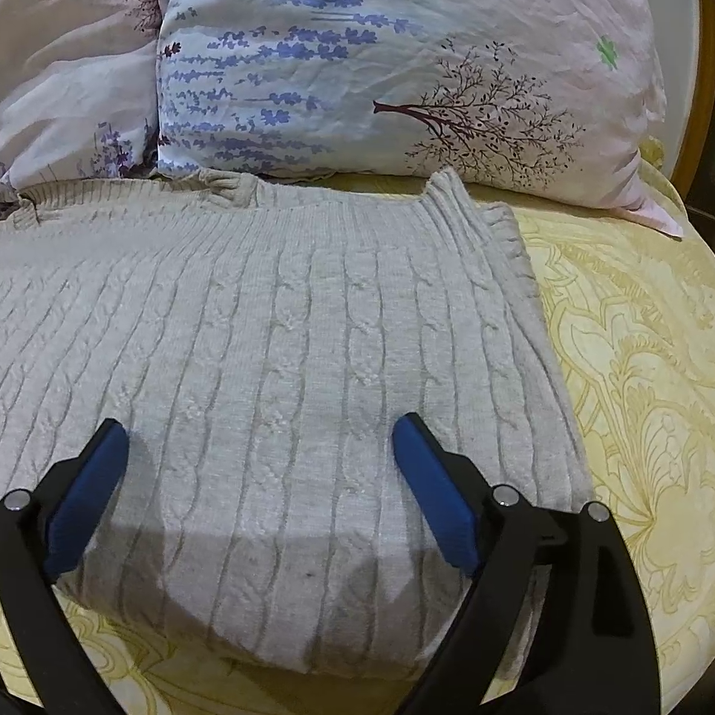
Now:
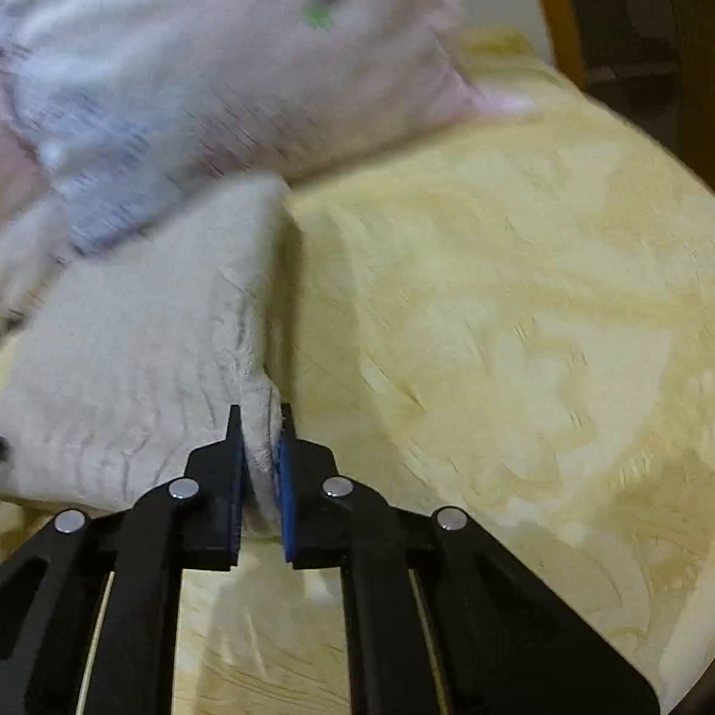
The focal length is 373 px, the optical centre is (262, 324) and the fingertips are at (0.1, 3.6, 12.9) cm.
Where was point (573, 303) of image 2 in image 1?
out of view
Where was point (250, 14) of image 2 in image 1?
out of view
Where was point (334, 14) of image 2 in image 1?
[617, 58]
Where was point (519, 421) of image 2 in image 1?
[695, 539]
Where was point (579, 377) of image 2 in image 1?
out of view
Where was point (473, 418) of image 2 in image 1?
[675, 531]
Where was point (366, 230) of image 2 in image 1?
[592, 291]
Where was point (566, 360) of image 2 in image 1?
out of view
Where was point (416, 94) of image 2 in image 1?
[626, 171]
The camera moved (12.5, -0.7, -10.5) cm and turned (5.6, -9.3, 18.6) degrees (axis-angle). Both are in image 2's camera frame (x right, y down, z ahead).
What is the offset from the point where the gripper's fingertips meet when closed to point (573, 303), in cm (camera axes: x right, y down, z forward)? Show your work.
Same point in image 1: out of view, so can't triangulate
Depth ~ 12.9 cm
Right of the camera ~ 14.5 cm
Down from the camera ~ -1.0 cm
From the fingertips = (right, down, depth) - fingertips = (14.5, -1.0, 12.9) - (0.1, 3.6, 12.9) = (14.4, -4.6, 0.0) cm
Between the fingers? no
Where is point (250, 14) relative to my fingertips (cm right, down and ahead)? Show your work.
Same point in image 1: out of view, so can't triangulate
Depth ~ 19.3 cm
Right of the camera ~ -0.9 cm
Down from the camera ~ -21.5 cm
From the fingertips = (right, down, depth) - fingertips = (-0.9, -21.5, 19.3) - (0.1, 3.6, 12.9) = (-1.0, -25.1, 6.4) cm
Between the fingers? no
